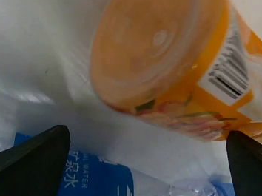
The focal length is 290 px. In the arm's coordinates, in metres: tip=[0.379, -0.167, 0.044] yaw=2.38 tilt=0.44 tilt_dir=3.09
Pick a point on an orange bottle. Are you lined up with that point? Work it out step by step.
Orange bottle: pixel (187, 55)
Spot straight below the gripper: (131, 104)
Gap right in the image ≈ 0.002 m
Gap up in the image ≈ 0.061 m
Image right, in the arm's axes = (cos(yaw), sin(yaw)) = (cos(2.38), sin(2.38)) = (-0.724, 0.690)
Image up, in the arm's axes = (-sin(yaw), cos(yaw)) = (-0.690, -0.724)
Move = gap right * image right + gap up * image up = 0.002 * (-0.724, 0.690) + 0.061 * (-0.690, -0.724) = (-0.044, -0.043) m
Goal = tip + move = (0.379, -0.167) + (-0.044, -0.043) = (0.335, -0.210) m
Distance to move = sqrt((-0.044)^2 + (-0.043)^2) = 0.062 m
Lined up (within 0.02 m)? 0.062 >= 0.02, so no
